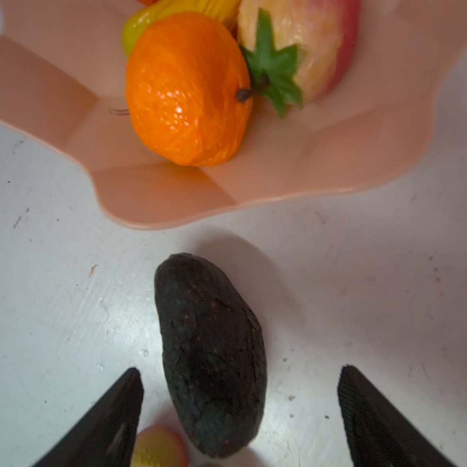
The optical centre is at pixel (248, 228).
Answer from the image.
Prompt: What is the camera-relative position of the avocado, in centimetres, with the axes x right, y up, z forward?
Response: (-1.3, -4.2, 11.9)

